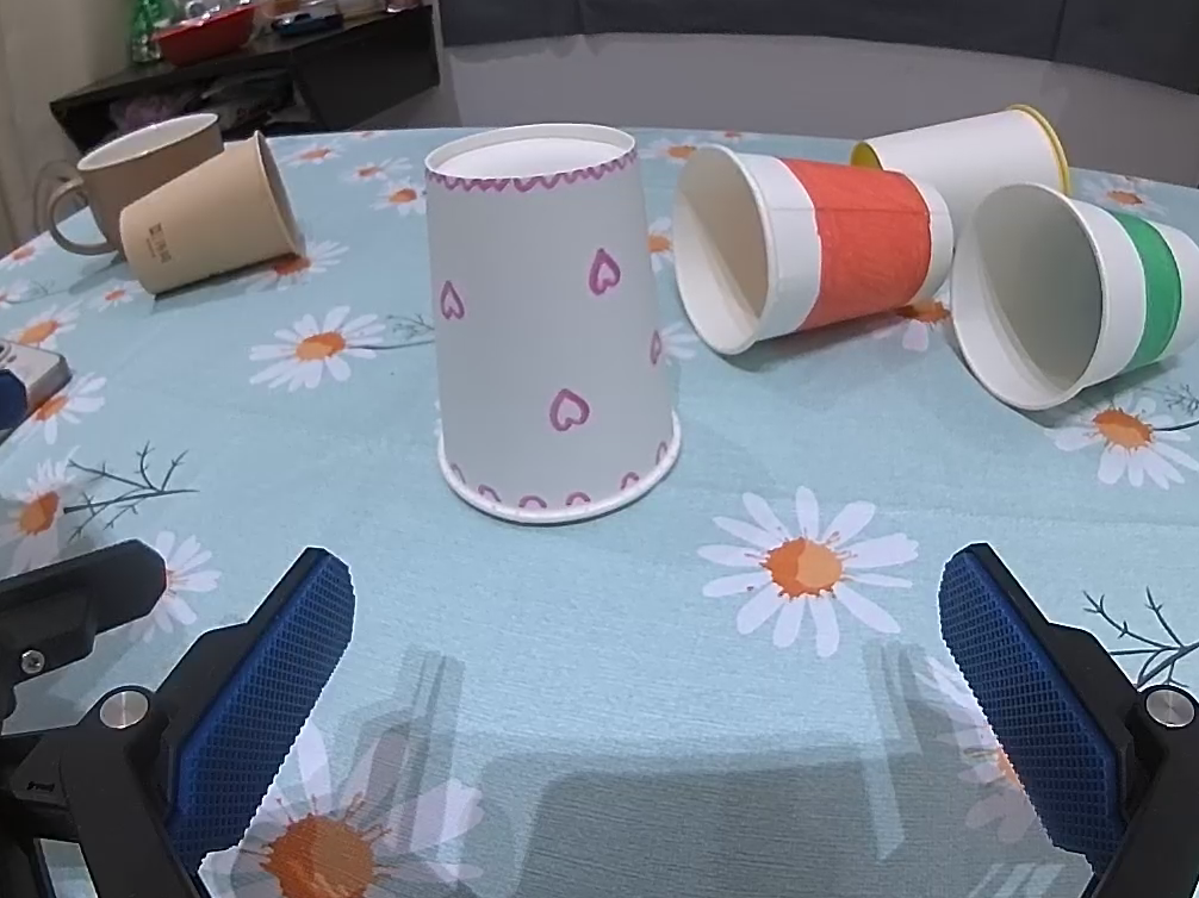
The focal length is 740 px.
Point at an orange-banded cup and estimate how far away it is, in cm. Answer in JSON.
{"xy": [781, 248], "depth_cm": 22.5}
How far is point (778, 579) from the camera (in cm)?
17.3
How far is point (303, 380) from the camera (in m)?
0.258
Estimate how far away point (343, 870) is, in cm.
10.8
